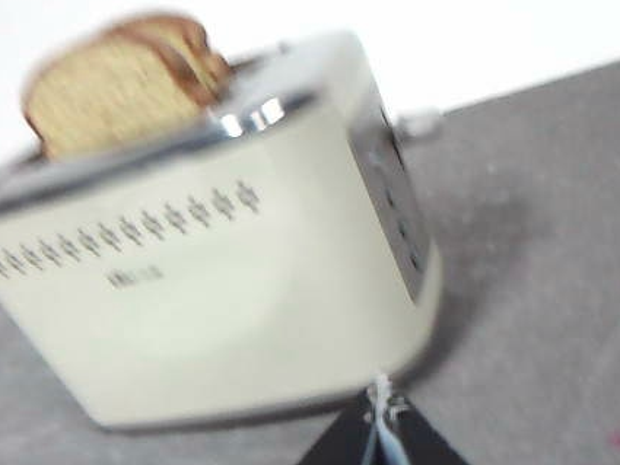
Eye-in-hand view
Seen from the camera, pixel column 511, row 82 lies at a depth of 75 centimeters.
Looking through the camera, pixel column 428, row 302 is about 39 centimeters away.
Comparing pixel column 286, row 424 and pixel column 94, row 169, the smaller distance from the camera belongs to pixel column 94, row 169.
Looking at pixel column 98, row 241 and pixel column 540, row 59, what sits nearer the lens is pixel column 98, row 241.
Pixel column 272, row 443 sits 39 centimeters from the camera.
